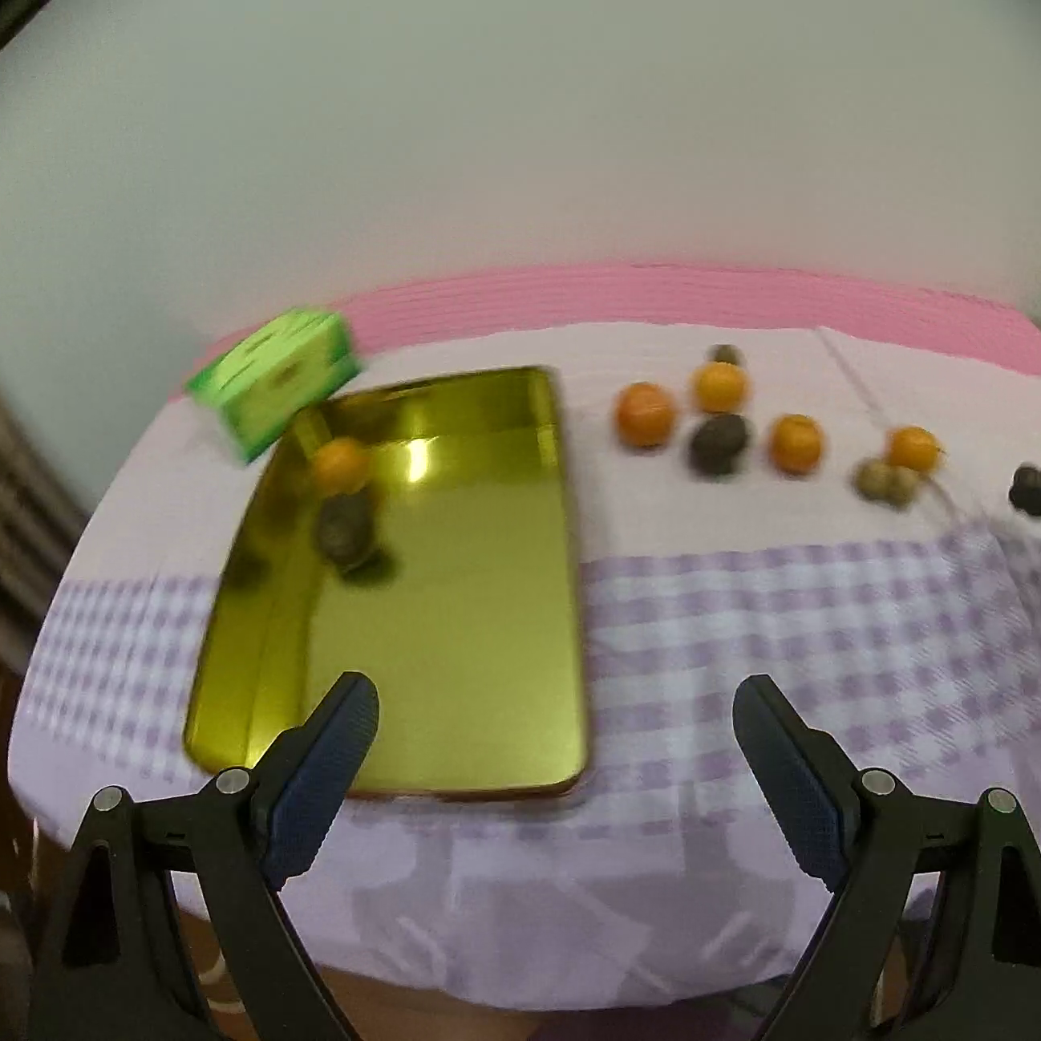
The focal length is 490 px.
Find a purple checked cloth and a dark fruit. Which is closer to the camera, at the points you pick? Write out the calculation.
Purple checked cloth: pixel (794, 625), depth ~ 22.2 cm
Dark fruit: pixel (719, 442), depth ~ 26.7 cm
Compare the depths: 22.2 < 26.7
Answer: purple checked cloth
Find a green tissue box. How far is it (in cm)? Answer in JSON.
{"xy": [277, 384], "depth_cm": 32.5}
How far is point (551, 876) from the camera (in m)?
0.165
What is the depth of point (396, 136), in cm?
35.7
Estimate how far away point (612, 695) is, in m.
0.210
